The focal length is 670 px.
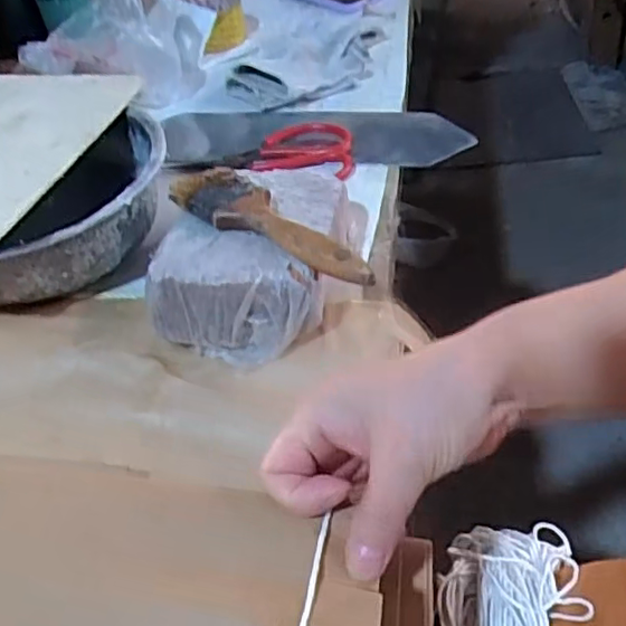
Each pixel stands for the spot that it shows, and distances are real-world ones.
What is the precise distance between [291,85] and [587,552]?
824 mm

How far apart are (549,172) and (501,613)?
1.56m

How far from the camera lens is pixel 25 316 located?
19.44 inches

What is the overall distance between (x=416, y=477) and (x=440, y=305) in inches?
51.72

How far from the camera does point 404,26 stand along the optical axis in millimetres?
866

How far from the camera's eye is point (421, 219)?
5.519 ft

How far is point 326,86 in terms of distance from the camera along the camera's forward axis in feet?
2.40

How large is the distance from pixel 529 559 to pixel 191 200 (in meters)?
0.33

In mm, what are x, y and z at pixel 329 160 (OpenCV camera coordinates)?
(15, -141, 618)

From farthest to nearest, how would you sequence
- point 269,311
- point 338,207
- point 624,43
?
1. point 624,43
2. point 338,207
3. point 269,311

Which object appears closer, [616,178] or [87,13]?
[87,13]

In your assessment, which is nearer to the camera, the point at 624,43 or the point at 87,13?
the point at 87,13

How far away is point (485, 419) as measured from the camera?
28.9cm

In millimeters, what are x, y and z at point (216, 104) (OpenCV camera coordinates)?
(-109, -236, 754)

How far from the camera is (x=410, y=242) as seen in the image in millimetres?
1568

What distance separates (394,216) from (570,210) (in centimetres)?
124.0

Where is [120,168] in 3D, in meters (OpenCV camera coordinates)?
(-0.172, -0.129, 0.596)

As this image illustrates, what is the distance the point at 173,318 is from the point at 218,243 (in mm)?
58

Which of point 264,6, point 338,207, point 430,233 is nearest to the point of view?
point 338,207

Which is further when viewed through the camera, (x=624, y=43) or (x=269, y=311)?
(x=624, y=43)

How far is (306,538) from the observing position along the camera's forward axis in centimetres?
28.5

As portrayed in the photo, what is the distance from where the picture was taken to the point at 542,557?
43.2 cm

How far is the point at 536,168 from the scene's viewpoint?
1.79 m
